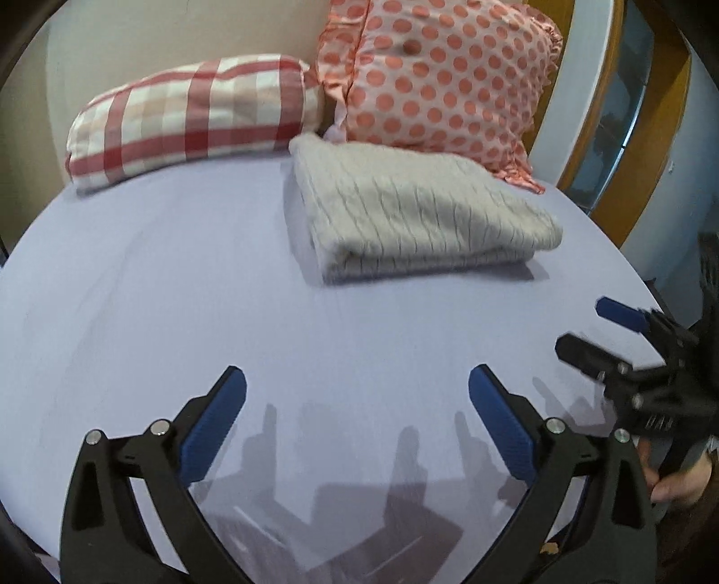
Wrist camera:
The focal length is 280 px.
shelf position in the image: can't see any shelf
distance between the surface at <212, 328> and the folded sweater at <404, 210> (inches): 6.3
